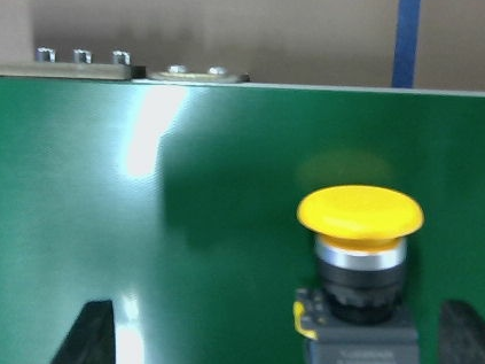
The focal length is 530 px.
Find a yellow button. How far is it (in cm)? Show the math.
Location: (368, 216)
Endpoints: (298, 217), (422, 217)
Span in pixels = 422 - 298 = 124 px
Actual span ≈ 4.3 cm
Depth = focal length × actual span / span in pixels = 530 × 4.3 / 124 = 18.4 cm
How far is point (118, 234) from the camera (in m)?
0.202
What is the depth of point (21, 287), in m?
0.208
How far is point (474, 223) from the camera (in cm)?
19.3
